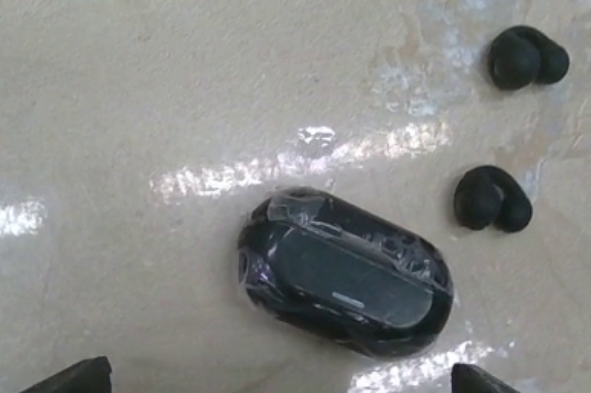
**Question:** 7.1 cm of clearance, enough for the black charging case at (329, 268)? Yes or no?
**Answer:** Yes.

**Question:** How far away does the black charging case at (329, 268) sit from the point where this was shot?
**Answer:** 16.5 cm.

